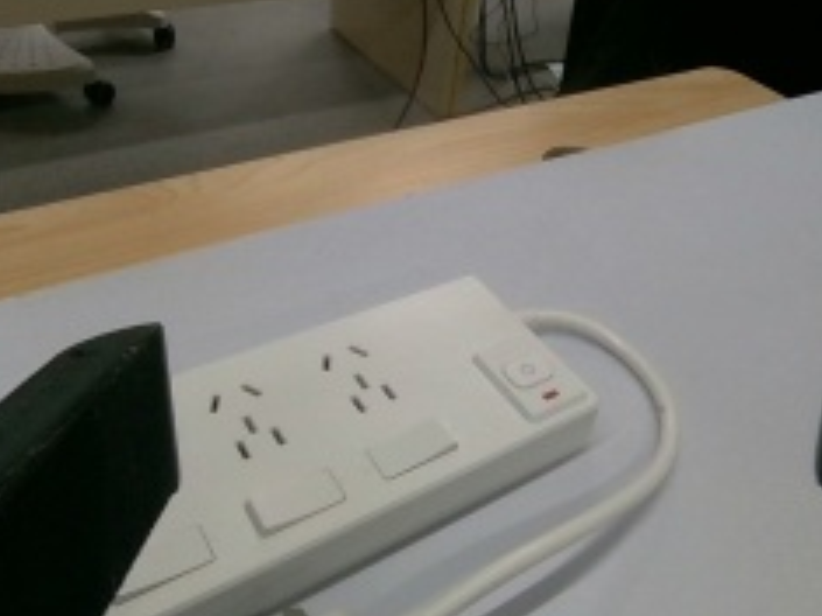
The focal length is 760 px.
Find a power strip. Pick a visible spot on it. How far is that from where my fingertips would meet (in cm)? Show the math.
Where the fingertips would meet: at (481, 362), depth ≈ 11.4 cm
Power strip: at (372, 425), depth ≈ 26.6 cm
Forward = object depth - fingertip depth = 26.6 - 11.4 = 15.2 cm
Right of the fingertips ≈ -2.5 cm
Down from the fingertips ≈ 3.2 cm
Straight-line distance = √(forward² + right² + down²) = √(15.2² + (-2.5)² + 3.2²) = 15.7 cm
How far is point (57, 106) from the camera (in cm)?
173.7
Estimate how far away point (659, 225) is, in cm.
42.6
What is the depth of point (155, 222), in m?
0.42
